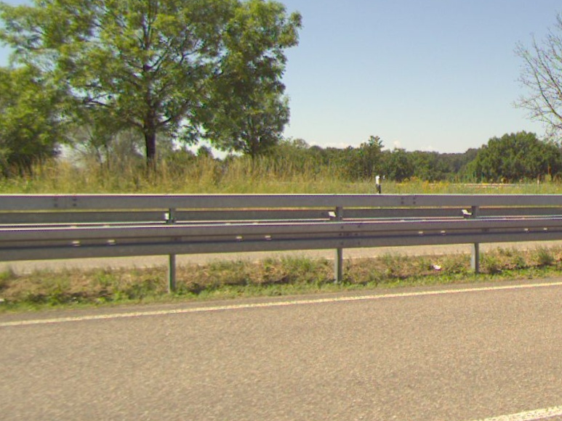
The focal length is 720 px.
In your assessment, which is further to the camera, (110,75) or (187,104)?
(110,75)

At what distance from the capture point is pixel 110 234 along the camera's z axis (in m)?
8.23

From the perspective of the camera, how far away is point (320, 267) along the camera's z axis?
9.53m

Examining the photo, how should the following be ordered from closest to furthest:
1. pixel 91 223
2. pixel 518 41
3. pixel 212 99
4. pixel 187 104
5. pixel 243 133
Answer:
1. pixel 91 223
2. pixel 187 104
3. pixel 212 99
4. pixel 518 41
5. pixel 243 133

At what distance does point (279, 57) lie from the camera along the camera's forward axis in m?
27.4

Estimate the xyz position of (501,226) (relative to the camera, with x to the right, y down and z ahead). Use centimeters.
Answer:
(299, 22, 948)

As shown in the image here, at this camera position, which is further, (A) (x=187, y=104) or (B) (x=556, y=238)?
(A) (x=187, y=104)

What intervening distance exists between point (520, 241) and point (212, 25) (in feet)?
56.4

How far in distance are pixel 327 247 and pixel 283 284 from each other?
1.11 m

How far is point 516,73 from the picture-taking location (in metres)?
32.9

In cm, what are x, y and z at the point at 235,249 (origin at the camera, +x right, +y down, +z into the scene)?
(-57, 50, 1021)

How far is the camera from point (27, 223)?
7.90m

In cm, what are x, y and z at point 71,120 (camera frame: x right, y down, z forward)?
(-745, -325, 2867)

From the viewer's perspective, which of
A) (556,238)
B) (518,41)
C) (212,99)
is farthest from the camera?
(518,41)

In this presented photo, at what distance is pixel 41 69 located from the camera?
29.8m

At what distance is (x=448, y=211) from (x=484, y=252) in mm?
911

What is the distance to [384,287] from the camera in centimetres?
788

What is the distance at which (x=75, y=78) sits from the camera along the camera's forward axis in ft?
88.2

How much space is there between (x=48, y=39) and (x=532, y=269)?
21747 millimetres

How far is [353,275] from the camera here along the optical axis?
28.9 feet

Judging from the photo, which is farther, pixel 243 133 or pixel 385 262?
pixel 243 133

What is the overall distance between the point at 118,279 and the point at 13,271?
3.68ft

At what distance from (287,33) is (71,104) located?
7.34 meters
